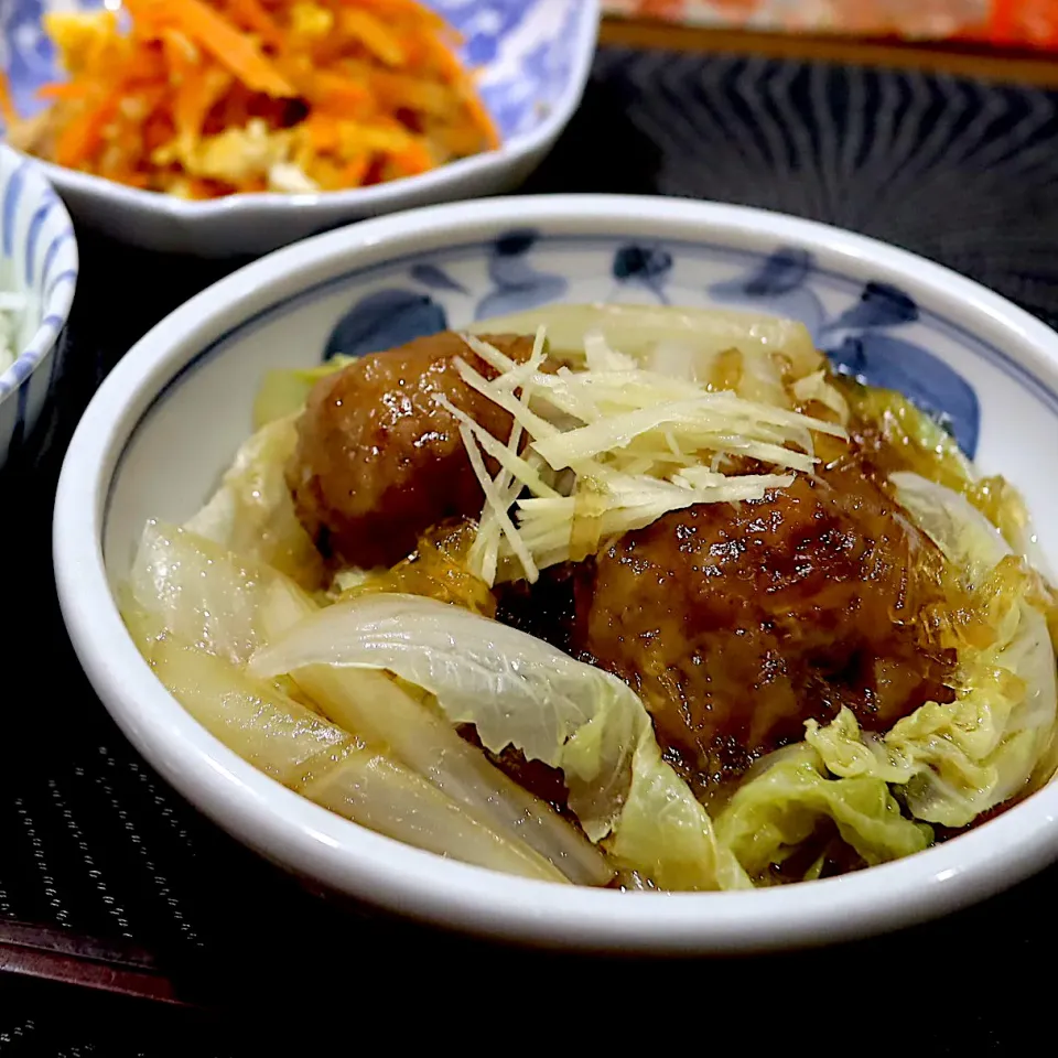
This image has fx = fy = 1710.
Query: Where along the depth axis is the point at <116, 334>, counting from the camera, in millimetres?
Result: 410 millimetres
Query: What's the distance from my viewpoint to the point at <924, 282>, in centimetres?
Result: 33.4 centimetres
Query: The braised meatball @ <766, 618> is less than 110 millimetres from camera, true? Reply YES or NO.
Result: NO
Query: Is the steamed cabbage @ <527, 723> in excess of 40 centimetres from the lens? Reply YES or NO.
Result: NO
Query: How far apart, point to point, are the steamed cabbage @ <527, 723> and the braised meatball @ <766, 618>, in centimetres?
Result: 4.0 centimetres
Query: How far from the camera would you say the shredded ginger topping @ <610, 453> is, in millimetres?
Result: 278 millimetres
